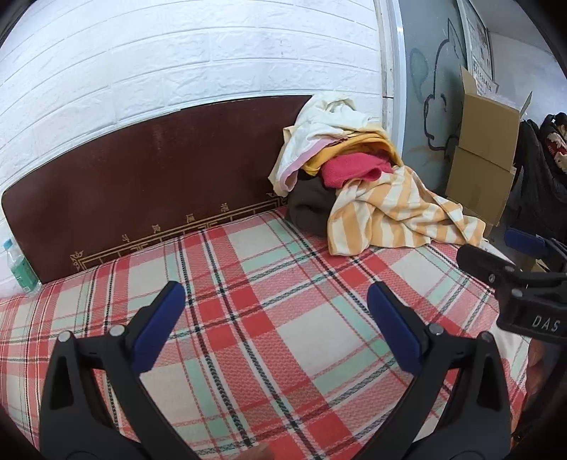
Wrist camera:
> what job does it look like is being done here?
sorting or folding laundry on a bed
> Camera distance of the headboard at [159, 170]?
13.9 in
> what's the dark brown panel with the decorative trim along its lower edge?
it's the headboard of the bed.
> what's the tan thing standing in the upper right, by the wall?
an open cardboard box
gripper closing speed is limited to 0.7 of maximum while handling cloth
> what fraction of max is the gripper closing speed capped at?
0.7 of maximum
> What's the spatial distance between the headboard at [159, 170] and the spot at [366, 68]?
23.6 in
